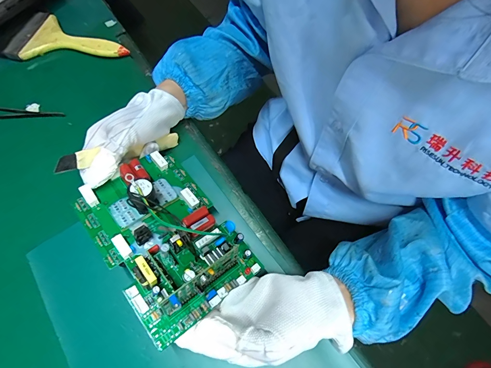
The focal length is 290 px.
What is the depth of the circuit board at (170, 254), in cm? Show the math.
Endpoints: (123, 164), (214, 308)
Real size: about 16.5 cm
Apparent size = sqrt((214 - 123)^2 + (308 - 164)^2) = 170 px
Distance from the camera = focal length * real size / apparent size = 290 * 16.5 / 170 = 28.1 cm
